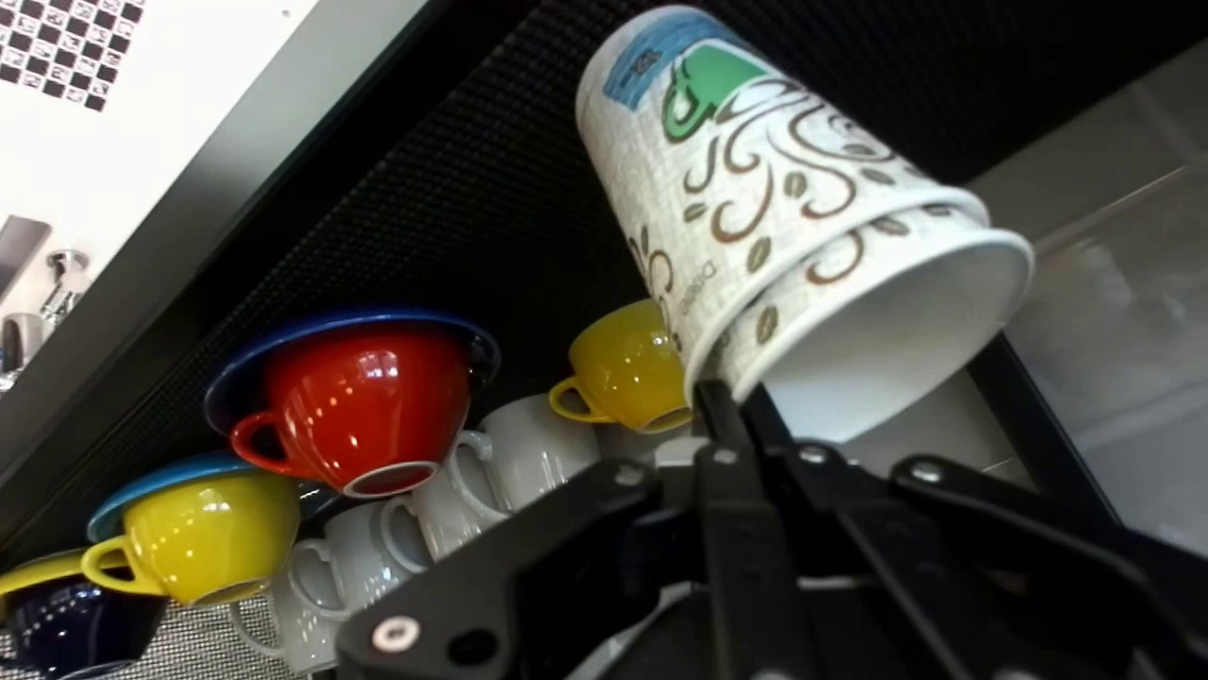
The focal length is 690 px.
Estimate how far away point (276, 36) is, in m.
0.867
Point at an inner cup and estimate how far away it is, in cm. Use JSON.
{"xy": [897, 330], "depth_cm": 19.8}
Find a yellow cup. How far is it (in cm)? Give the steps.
Pixel: (627, 369)
Edges: (595, 322), (630, 429)
Span in the image = √((630 − 595)² + (429 − 322)²) = 113 px
Actual span ≈ 6.8 cm
Distance from the camera = focal length × actual span / span in the image = 690 × 6.8 / 113 = 41.5 cm
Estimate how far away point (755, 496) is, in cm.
11.2
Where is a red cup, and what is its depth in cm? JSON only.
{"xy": [369, 407], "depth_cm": 30.1}
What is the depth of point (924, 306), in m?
0.191
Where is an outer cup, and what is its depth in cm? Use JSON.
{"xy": [735, 161], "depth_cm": 17.0}
